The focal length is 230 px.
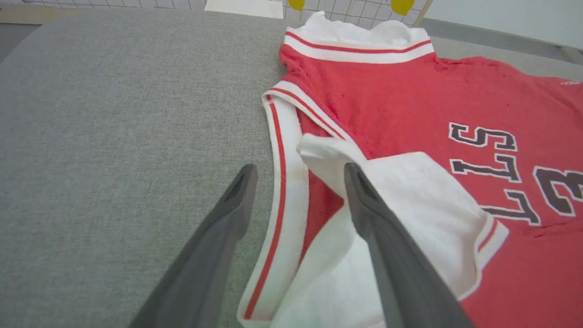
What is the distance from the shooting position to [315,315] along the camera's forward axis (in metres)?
0.107

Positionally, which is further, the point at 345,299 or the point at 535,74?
the point at 535,74

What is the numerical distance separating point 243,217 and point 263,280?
5.4cm

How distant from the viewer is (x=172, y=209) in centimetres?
13.3

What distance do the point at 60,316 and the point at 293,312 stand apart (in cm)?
11.5

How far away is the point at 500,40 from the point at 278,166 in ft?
4.626

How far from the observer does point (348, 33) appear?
22.9 centimetres

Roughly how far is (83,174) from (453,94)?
30.9 centimetres

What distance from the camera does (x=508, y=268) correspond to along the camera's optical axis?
13.9 centimetres

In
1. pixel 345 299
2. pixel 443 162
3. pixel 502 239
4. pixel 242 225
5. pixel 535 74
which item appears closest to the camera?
pixel 242 225

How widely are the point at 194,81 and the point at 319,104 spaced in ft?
0.340

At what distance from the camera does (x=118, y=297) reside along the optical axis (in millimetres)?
112

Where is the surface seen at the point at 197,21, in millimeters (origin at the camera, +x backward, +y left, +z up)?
(-227, 99, 150)

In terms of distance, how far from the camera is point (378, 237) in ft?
0.239

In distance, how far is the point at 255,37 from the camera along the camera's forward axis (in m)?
0.221

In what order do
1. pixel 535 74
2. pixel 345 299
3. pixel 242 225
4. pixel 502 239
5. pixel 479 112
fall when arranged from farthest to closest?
pixel 535 74, pixel 479 112, pixel 502 239, pixel 345 299, pixel 242 225

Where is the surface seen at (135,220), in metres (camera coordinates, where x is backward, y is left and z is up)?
(-0.128, 0.090, -0.033)

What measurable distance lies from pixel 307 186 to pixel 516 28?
4.640 feet

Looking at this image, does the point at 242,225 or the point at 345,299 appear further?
the point at 345,299

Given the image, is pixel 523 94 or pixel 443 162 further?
pixel 523 94

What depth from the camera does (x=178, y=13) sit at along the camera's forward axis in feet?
0.768

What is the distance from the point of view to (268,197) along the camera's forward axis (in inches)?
5.61

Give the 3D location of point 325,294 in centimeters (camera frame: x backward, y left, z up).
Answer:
(-10.9, -1.6, -6.3)
